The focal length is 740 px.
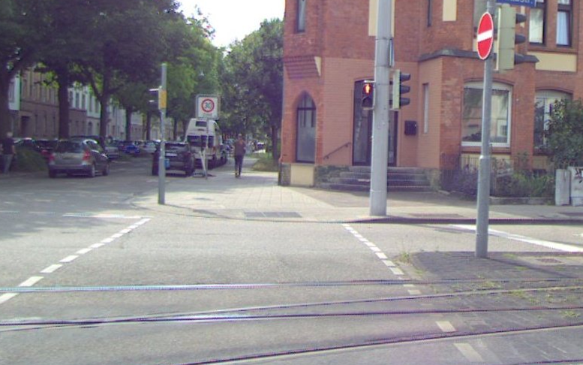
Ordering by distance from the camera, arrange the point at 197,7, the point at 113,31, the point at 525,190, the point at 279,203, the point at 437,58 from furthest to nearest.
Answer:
the point at 197,7
the point at 113,31
the point at 437,58
the point at 525,190
the point at 279,203

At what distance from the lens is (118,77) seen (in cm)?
5837

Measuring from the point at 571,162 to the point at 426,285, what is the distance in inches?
525

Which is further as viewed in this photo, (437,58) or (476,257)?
(437,58)

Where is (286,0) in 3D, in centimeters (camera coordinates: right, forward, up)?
(-15, 2483, 589)

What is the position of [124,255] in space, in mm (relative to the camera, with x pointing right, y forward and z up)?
(-2016, 9170, -844)

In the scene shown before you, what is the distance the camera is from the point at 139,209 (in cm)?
1609

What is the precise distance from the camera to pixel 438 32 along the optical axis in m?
23.5

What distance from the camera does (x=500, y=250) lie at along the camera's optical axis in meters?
9.95

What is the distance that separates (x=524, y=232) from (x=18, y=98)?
2896 inches

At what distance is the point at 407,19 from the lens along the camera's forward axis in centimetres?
2492

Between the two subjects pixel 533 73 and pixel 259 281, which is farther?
pixel 533 73

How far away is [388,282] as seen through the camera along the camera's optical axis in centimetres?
766

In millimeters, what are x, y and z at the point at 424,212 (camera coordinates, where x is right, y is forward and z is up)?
(2963, 16252, -638)

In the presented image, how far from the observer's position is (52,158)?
29.9m

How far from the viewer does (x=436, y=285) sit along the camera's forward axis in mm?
7732

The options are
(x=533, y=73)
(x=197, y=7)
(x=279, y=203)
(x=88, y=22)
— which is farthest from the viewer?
(x=197, y=7)

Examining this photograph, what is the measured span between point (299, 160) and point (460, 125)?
671 cm

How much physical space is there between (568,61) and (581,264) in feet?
62.5

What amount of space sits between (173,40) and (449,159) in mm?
28083

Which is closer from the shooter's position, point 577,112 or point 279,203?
point 279,203

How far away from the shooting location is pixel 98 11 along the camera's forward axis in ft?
111

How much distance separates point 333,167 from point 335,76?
9.71 feet
